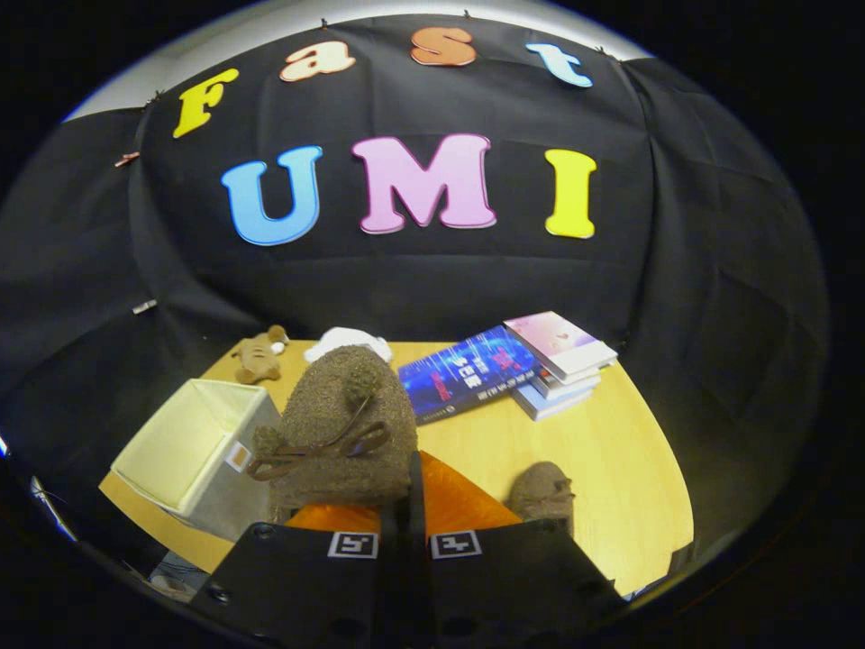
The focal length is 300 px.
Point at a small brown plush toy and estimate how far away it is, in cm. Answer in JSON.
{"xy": [257, 354], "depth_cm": 72.5}
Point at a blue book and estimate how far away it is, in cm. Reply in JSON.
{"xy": [485, 366], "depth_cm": 57.5}
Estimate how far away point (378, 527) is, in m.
0.08
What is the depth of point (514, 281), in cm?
81.1
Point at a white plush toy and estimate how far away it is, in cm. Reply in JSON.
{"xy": [341, 336], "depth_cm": 65.3}
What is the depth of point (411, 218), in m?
0.73
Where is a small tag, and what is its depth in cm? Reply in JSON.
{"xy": [241, 456], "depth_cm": 32.7}
